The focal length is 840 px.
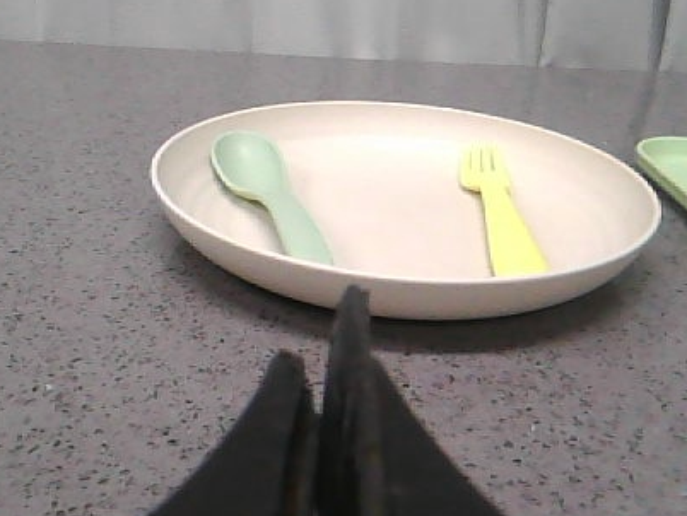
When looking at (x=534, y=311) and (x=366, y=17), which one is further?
(x=366, y=17)

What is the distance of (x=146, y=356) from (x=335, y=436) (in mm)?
189

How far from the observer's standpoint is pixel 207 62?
0.70 m

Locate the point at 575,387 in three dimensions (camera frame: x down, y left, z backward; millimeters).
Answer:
(43, -78, -287)

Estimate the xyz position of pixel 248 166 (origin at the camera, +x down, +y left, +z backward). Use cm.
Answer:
(-4.6, 4.7, -41.5)

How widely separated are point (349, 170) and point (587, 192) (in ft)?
0.41

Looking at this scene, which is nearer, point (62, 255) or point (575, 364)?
point (575, 364)

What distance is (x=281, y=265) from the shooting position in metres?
0.29

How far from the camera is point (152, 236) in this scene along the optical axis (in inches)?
14.97

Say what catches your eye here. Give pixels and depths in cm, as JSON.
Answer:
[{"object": "plate", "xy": [405, 207], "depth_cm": 42.3}]

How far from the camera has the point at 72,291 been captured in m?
0.33

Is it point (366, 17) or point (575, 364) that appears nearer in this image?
point (575, 364)

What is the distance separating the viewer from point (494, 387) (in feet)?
0.93

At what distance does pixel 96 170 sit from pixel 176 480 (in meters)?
0.26

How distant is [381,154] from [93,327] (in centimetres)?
22.2

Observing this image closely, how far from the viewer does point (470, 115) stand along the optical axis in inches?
18.93

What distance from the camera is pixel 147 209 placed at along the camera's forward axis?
1.341ft

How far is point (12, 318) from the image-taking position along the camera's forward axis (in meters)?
0.31
